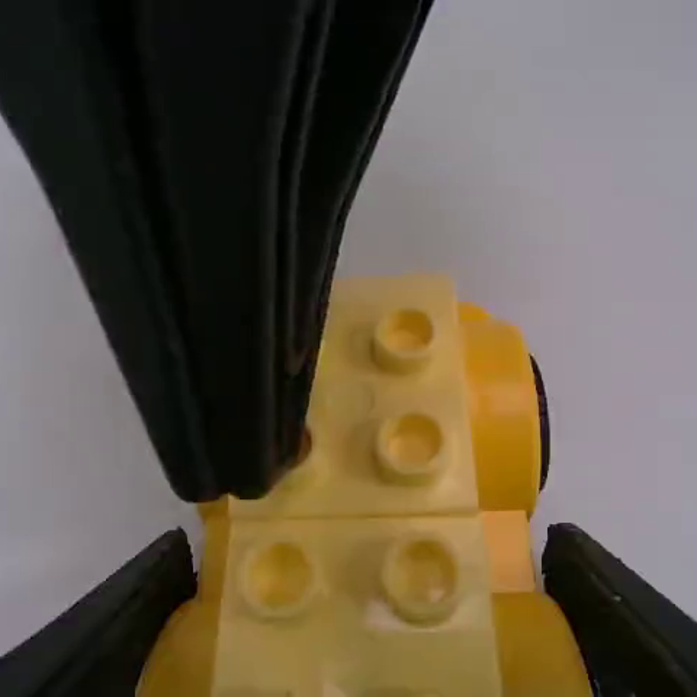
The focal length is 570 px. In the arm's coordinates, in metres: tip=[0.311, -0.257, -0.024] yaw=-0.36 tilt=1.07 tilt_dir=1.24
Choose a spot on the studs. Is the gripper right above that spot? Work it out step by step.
Studs: pixel (411, 446)
Where the gripper would land: (371, 559)
Gap right in the picture ≈ 0.008 m
Gap up in the picture ≈ 0.005 m
Picture right, in the arm's axes = (cos(yaw), sin(yaw)) = (cos(-0.36), sin(-0.36)) = (0.936, -0.352)
Picture up, in the arm's axes = (-sin(yaw), cos(yaw)) = (0.352, 0.936)
Move = gap right · picture right + gap up · picture up = 0.008 · (0.936, -0.352) + 0.005 · (0.352, 0.936) = (0.009, 0.002) m
Target = tip + move = (0.311, -0.257) + (0.009, 0.002) = (0.320, -0.255) m
Distance to move = √(0.009² + 0.002²) = 0.009 m
Lined up (within 0.02 m)? 0.009 < 0.02, so yes
